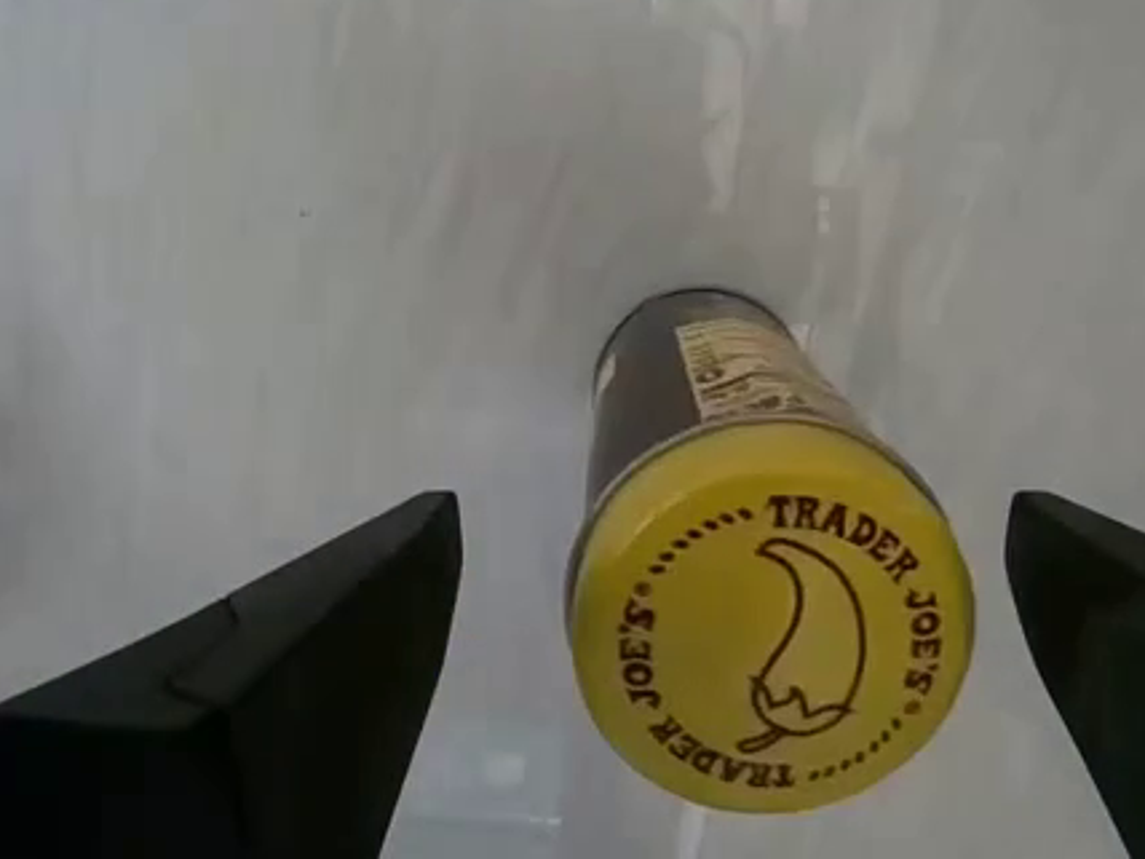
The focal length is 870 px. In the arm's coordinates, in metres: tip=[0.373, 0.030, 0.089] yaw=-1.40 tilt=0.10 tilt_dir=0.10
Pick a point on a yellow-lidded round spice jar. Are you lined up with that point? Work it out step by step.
Yellow-lidded round spice jar: pixel (769, 616)
Where the gripper would land: (744, 535)
Offset right in the picture ≈ 0.002 m
Offset up in the picture ≈ -0.005 m
Picture right, in the arm's axes = (cos(yaw), sin(yaw)) = (cos(-1.40), sin(-1.40)) = (0.170, -0.985)
Picture up, in the arm's axes = (-sin(yaw), cos(yaw)) = (0.985, 0.170)
Move = offset right × picture right + offset up × picture up = 0.002 × (0.170, -0.985) + (-0.005) × (0.985, 0.170) = (-0.005, -0.003) m
Goal = tip + move = (0.373, 0.030) + (-0.005, -0.003) = (0.368, 0.027) m
Distance to move = √((-0.005)² + (-0.003)²) = 0.006 m
Lined up (within 0.02 m)? 0.006 < 0.02, so yes
